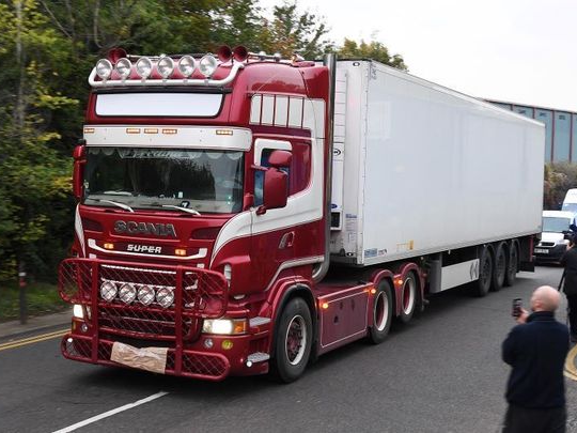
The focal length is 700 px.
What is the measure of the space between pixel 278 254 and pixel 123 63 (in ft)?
8.78

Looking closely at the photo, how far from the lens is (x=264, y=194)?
6.99 meters

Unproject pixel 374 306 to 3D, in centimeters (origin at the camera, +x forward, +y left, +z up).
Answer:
(977, -121, -126)

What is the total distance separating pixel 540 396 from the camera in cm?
437

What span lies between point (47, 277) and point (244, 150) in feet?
26.8

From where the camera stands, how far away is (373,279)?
976 centimetres

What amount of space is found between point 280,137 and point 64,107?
24.4 ft

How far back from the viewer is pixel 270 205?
23.2 ft

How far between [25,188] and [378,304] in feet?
20.4

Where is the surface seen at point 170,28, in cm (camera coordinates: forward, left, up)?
(1577, 267, 425)

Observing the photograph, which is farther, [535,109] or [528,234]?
[535,109]

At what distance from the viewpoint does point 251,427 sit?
6.27 m

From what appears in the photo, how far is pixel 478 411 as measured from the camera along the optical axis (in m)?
7.01

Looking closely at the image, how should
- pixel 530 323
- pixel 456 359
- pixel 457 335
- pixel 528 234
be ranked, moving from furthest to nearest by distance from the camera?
pixel 528 234, pixel 457 335, pixel 456 359, pixel 530 323

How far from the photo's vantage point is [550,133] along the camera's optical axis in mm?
67930

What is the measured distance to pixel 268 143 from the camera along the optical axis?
7.42m

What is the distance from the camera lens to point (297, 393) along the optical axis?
7406 mm

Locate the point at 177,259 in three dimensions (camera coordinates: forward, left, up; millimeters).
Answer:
(6927, 1097, -424)

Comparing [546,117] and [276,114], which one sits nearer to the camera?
[276,114]

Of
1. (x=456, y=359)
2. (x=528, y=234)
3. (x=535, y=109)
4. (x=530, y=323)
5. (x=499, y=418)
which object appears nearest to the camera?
(x=530, y=323)

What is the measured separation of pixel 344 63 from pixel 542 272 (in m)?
15.0

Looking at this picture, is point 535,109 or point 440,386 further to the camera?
point 535,109

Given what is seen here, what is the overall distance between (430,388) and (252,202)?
290 centimetres
